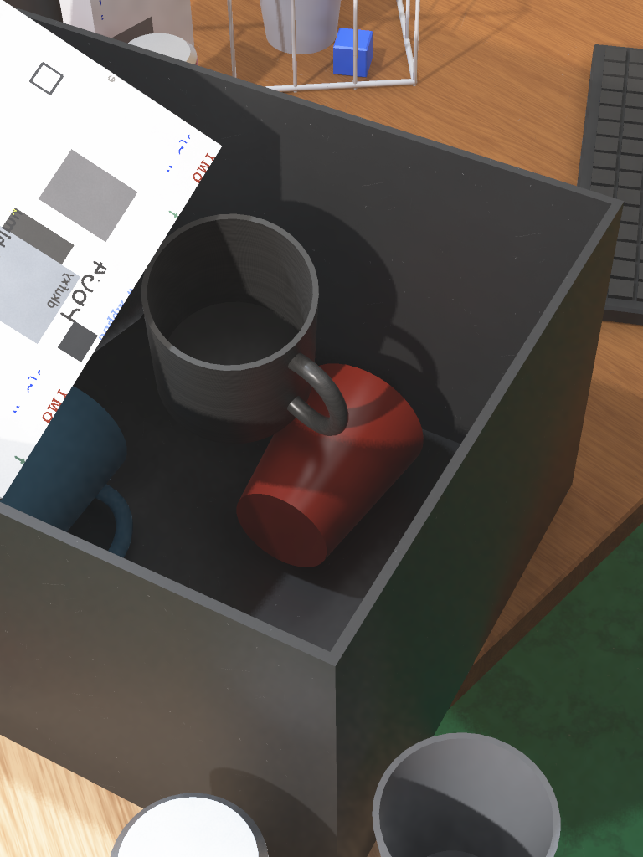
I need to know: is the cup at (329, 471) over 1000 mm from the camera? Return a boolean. False
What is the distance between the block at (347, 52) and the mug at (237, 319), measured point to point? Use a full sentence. Between the block at (347, 52) and the mug at (237, 319), the distance is 386 mm.
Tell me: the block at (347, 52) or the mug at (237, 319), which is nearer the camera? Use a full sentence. Comparing the block at (347, 52) and the mug at (237, 319), the smaller distance from the camera belongs to the mug.
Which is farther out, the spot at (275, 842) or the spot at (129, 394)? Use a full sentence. Measured from the camera, the farther of the spot at (275, 842) and the spot at (129, 394) is the spot at (129, 394).
